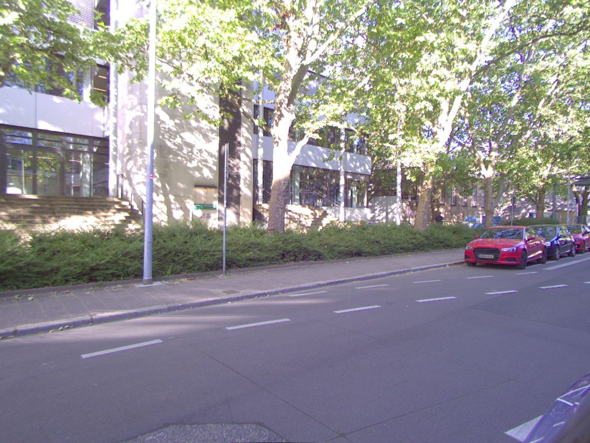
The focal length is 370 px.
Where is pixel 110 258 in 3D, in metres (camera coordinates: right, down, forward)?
(-4.00, 0.78, 7.75)

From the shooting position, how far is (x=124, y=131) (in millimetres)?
16446

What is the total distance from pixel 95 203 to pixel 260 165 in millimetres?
9470

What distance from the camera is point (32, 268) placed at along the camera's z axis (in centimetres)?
669

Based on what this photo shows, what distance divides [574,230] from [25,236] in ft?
69.9

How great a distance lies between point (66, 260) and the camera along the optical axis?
7.17 m

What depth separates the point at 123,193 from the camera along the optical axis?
16.5 m

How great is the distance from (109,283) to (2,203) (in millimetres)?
8455

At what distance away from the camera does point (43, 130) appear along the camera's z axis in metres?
17.3

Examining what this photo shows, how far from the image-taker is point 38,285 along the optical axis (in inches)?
266

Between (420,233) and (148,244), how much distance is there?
1241 centimetres

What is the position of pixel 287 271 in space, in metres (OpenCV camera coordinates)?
(-0.21, 1.30, 9.96)

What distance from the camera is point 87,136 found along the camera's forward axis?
735 inches

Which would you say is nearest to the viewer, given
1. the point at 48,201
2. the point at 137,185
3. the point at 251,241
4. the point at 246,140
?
the point at 251,241

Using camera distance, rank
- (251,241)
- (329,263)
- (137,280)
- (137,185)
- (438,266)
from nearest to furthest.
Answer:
(137,280) < (251,241) < (329,263) < (438,266) < (137,185)

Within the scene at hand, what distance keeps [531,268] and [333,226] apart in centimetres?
665

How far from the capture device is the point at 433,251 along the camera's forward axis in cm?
1631

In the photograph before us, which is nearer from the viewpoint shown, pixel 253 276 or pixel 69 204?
pixel 253 276

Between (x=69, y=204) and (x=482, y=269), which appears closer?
(x=482, y=269)

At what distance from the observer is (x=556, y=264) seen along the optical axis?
43.9 feet

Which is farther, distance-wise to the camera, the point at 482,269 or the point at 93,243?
the point at 482,269

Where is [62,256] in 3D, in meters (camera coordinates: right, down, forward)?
(-4.81, 0.68, 7.30)

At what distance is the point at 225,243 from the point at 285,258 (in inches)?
73.2
